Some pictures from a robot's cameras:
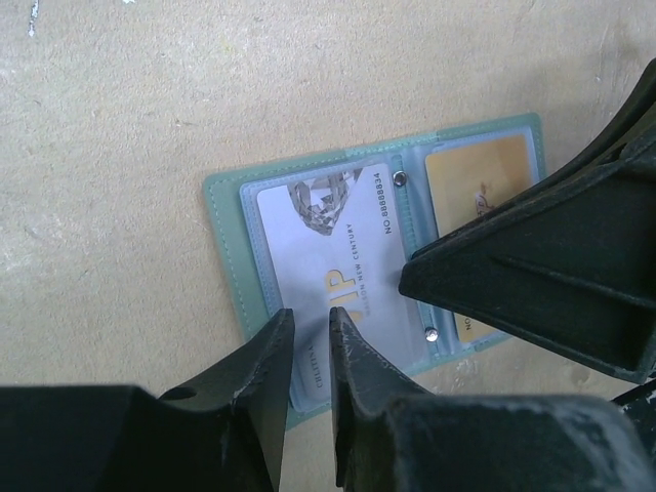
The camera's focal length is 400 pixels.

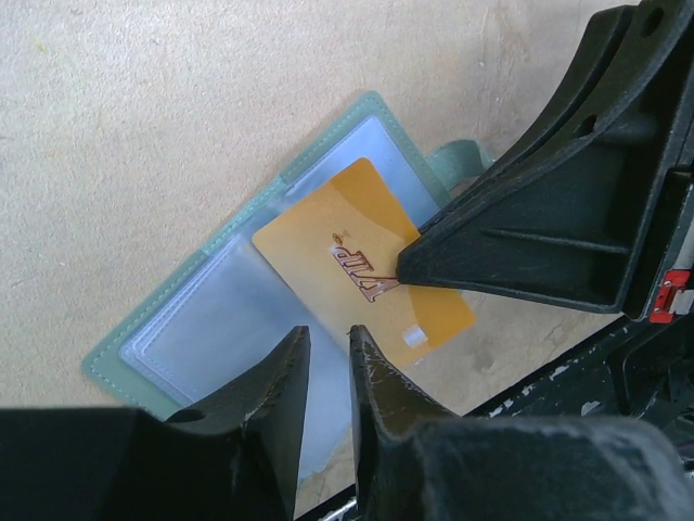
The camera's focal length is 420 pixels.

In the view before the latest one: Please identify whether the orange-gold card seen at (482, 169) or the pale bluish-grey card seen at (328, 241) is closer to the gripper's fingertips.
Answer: the pale bluish-grey card
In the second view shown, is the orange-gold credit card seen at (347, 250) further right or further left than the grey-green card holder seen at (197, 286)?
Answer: right
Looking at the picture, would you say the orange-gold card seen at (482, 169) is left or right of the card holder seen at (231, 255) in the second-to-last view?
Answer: right
